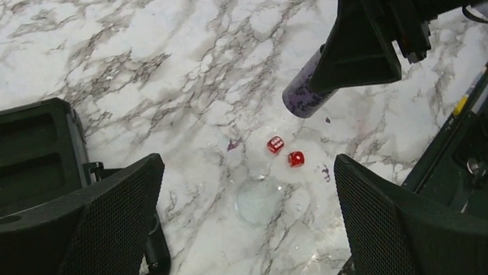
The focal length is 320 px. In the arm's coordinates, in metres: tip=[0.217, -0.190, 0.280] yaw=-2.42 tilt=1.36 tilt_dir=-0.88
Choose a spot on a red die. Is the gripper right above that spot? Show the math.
Red die: pixel (296, 158)
Going straight down, the gripper lands at: (219, 239)
Error right in the image ≈ 0.094 m
Error up in the image ≈ 0.102 m
Image right, in the arm's axes = (cos(yaw), sin(yaw)) = (cos(-2.42), sin(-2.42)) = (-0.751, -0.661)
Image up, in the arm's axes = (-sin(yaw), cos(yaw)) = (0.661, -0.751)
Move = error right · image right + error up · image up = 0.094 · (-0.751, -0.661) + 0.102 · (0.661, -0.751) = (-0.003, -0.139) m
Target = tip + move = (0.217, -0.190) + (-0.003, -0.139) = (0.214, -0.329) m
Length of the move = √((-0.003)² + (-0.139)²) = 0.139 m
Lined up (within 0.02 m)? 0.139 ≥ 0.02, so no
